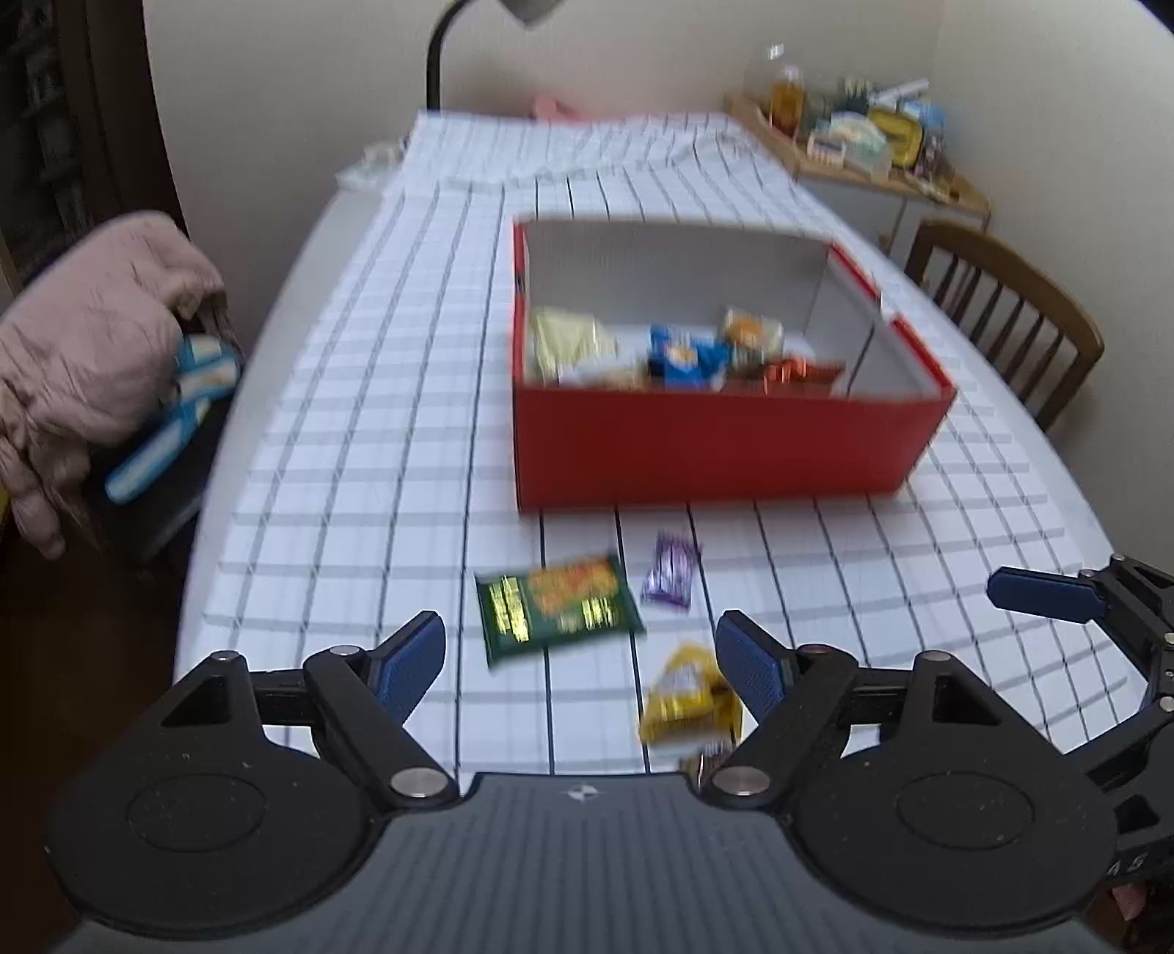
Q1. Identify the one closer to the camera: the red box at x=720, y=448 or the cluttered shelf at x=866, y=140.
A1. The red box.

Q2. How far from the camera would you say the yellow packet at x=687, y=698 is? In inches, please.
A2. 9.4 inches.

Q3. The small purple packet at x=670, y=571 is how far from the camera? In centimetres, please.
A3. 31.4 centimetres.

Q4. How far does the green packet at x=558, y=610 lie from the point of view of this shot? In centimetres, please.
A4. 29.0 centimetres.

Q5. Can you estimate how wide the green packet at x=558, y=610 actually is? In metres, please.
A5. 0.046 metres.

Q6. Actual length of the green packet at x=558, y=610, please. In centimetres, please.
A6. 8.4 centimetres.

